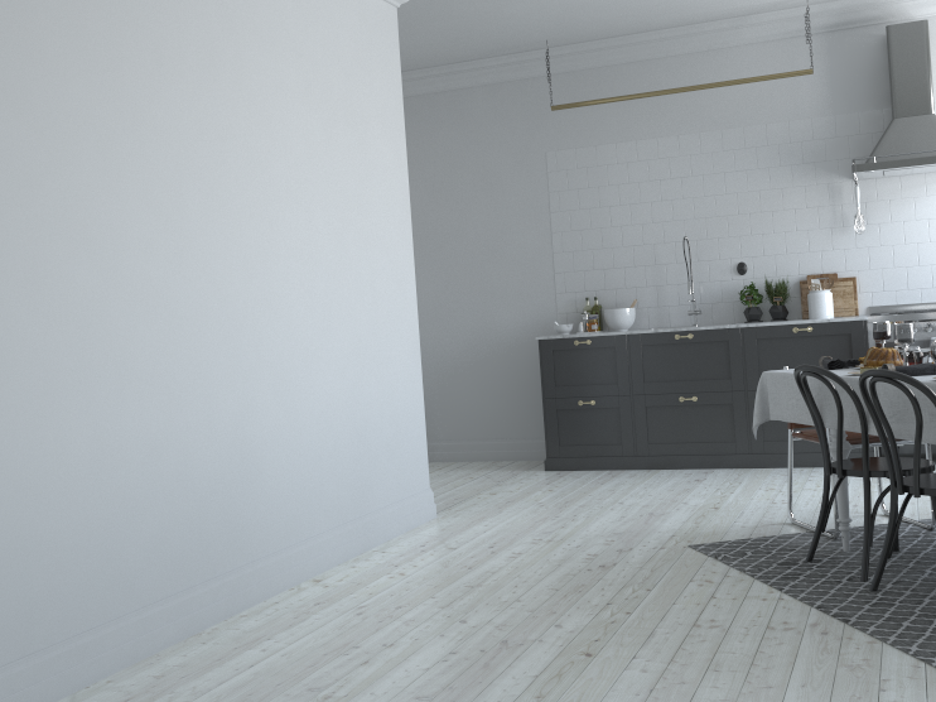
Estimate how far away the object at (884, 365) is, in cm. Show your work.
Edges: (858, 367), (904, 363)
Real size ≈ 21.4 cm
Size in the image = √((904 - 858)² + (367 - 363)²) = 46 px
Focal length ≈ 1120 px
Depth = focal length · real size / size in the image = 1120 · 21.4 / 46 = 521.0 cm
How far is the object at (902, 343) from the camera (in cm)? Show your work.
Edges: (904, 321), (904, 363)
Real size ≈ 18.3 cm
Size in the image = 363 - 321 = 42 px
Depth = focal length · real size / size in the image = 1120 · 18.3 / 42 = 488.0 cm
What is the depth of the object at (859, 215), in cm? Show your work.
Edges: (857, 181), (857, 234)
Real size ≈ 38.9 cm
Size in the image = 234 - 181 = 53 px
Depth = focal length · real size / size in the image = 1120 · 38.9 / 53 = 822.0 cm
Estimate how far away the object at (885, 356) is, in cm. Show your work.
Edges: (862, 361), (903, 359)
Real size ≈ 19.6 cm
Size in the image = √((903 - 862)² + (361 - 359)²) = 41 px
Depth = focal length · real size / size in the image = 1120 · 19.6 / 41 = 535.4 cm
